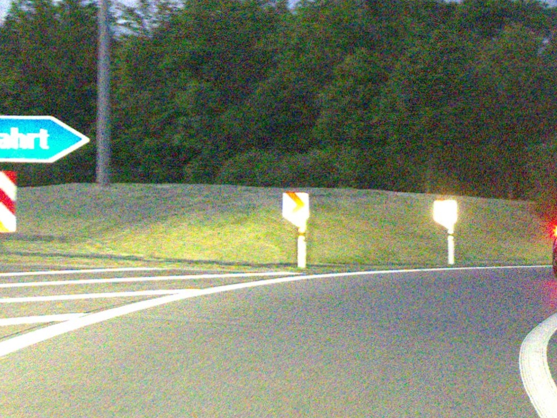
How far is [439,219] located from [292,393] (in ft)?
144

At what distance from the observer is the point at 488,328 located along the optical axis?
24580 millimetres

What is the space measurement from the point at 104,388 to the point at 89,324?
248 inches

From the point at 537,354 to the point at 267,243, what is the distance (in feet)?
78.3

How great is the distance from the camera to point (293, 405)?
1432cm

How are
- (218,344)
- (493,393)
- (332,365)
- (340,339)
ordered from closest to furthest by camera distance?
(493,393)
(332,365)
(218,344)
(340,339)

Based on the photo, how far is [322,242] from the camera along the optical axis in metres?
46.7

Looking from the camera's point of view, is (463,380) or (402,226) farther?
(402,226)

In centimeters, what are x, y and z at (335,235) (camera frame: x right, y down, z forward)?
(139, 66, 4794)

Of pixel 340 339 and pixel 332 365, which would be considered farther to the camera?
pixel 340 339

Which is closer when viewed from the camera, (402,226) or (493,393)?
(493,393)

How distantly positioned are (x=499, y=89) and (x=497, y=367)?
55365 millimetres

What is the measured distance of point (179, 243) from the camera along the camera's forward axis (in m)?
44.0

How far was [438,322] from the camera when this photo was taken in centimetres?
2517

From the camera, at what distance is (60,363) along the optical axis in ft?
53.5

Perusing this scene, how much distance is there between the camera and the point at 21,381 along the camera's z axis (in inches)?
575

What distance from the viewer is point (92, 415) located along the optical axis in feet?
42.6

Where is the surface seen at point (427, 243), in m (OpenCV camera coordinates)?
(4.02, 0.94, 52.70)

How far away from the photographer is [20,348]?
17396mm

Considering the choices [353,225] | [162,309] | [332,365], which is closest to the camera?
[332,365]

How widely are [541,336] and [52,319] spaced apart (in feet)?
20.6

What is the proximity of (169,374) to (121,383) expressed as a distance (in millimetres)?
939

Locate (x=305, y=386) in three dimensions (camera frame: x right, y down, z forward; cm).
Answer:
(22, 141, 1556)
